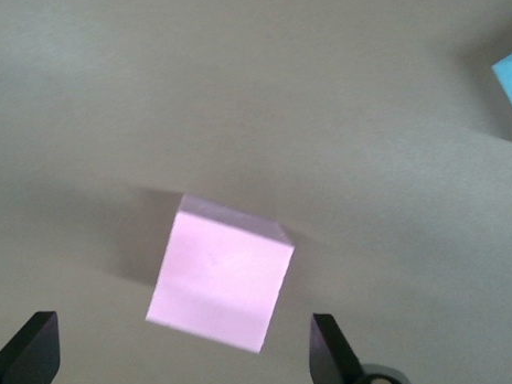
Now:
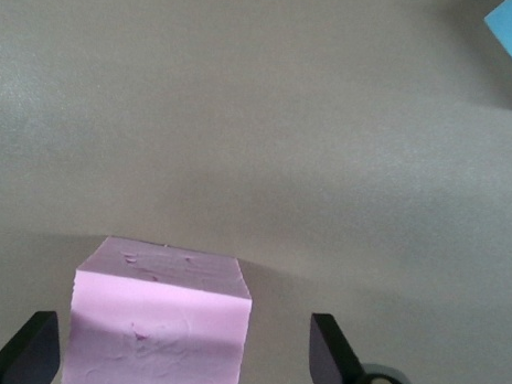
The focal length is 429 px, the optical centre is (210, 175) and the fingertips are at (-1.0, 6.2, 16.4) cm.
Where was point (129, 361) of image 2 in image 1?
[204, 278]
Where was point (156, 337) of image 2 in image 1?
[224, 263]
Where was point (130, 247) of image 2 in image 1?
[202, 203]
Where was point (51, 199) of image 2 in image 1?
[144, 160]
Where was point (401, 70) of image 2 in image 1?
[422, 97]
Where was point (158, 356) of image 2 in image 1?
[224, 277]
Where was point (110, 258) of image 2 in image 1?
[193, 207]
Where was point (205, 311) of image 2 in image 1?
[260, 250]
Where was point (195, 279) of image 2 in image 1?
[253, 229]
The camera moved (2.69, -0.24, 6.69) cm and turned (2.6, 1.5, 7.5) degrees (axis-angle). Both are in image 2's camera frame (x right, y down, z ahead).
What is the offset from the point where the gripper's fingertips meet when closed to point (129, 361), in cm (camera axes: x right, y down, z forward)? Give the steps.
Same point in image 1: (204, 278)
Lens distortion: small
With the camera's turn undone = (204, 278) rotated by (-2.6, -1.5, -7.5) degrees = (208, 299)
Disparity in x = 208 - 129 = 79 px
Pixels from centre = 208 - 210 = -2 px
Depth = (focal length * move right - pixels from centre * move ahead) / disparity = (429 * 2.69 - (-2) * 6.69) / 79 = (1154.01 - (-13.38)) / 79 = 1167.39 / 79 = 14.8 cm
Right of the camera = (x - centre x) * depth / focal length = (129 - 210) * 14.8 / 429 = -2.8 cm
Down from the camera = (y - centre y) * depth / focal length = (361 - 175) * 14.8 / 429 = 6.4 cm
From the fingertips = (right, down, depth) - fingertips = (-2.8, 6.4, 14.8) - (-1.0, 6.2, 16.4) = (-1.8, 0.2, -1.6) cm
Between the fingers? yes
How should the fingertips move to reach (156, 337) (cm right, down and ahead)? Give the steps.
Same point in image 1: (224, 263)
Lens distortion: small
With the camera's turn undone = (224, 263) rotated by (-2.6, -1.5, -7.5) degrees = (226, 281)
Disparity in x = 226 - 156 = 70 px
Pixels from centre = 226 - 210 = 16 px
Depth = (focal length * move right - pixels from centre * move ahead) / disparity = (429 * 2.69 - 16 * 6.69) / 70 = (1154.01 - 107.04) / 70 = 1046.97 / 70 = 15.0 cm
Right of the camera = (x - centre x) * depth / focal length = (156 - 210) * 15.0 / 429 = -1.9 cm
Down from the camera = (y - centre y) * depth / focal length = (337 - 175) * 15.0 / 429 = 5.7 cm
From the fingertips = (right, down, depth) - fingertips = (-1.9, 5.7, 15.0) - (-1.0, 6.2, 16.4) = (-0.9, -0.5, -1.4) cm
Between the fingers? yes
